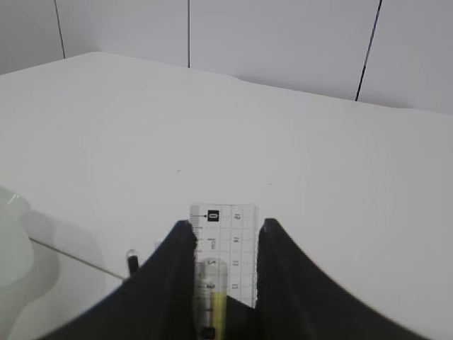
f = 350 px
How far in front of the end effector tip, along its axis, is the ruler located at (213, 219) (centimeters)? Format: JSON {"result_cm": 3.0}
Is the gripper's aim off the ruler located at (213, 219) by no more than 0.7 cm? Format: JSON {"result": false}
